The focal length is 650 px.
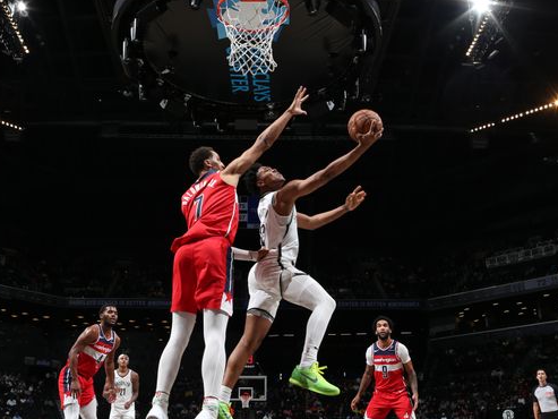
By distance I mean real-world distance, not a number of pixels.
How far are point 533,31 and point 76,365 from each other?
18.3m

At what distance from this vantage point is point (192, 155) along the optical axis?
531 centimetres

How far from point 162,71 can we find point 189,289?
27.2ft

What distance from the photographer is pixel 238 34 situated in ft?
36.5

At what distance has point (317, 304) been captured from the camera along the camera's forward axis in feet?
19.5

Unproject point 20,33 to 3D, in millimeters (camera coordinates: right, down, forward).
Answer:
(-7005, -4774, 17489)

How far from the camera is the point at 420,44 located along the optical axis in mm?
21151

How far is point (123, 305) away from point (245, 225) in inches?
263

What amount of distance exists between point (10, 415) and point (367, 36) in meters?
21.6

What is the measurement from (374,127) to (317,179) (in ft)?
2.06

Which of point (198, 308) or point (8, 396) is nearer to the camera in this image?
point (198, 308)

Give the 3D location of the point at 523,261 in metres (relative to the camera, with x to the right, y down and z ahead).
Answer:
(11.65, 2.46, 31.74)

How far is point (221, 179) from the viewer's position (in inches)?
194

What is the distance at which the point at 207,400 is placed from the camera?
4.49 metres

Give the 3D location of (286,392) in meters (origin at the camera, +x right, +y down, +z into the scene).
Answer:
(0.34, 8.28, 29.75)

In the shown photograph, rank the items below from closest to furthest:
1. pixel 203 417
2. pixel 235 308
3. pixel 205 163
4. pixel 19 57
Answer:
pixel 203 417 → pixel 205 163 → pixel 19 57 → pixel 235 308

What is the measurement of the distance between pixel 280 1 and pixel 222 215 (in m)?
7.10

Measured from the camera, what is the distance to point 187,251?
4.63 metres

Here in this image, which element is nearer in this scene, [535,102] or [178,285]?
[178,285]

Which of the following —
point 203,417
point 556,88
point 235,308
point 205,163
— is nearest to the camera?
point 203,417

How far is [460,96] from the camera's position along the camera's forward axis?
25.1m

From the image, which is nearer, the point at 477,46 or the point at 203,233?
the point at 203,233

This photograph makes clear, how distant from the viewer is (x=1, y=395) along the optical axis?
88.3ft
